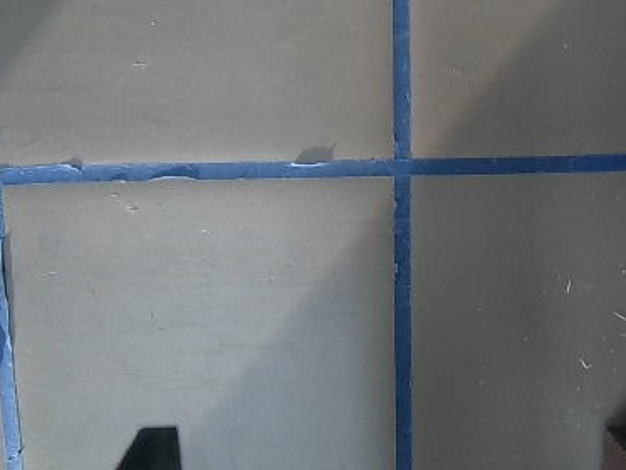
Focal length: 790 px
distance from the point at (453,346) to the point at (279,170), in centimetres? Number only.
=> 14.6
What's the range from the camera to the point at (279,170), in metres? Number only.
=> 0.455
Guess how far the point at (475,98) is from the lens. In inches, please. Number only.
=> 17.4
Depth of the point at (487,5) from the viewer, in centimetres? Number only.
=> 43.5
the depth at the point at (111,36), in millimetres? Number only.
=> 450
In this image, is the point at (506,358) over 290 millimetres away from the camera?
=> yes
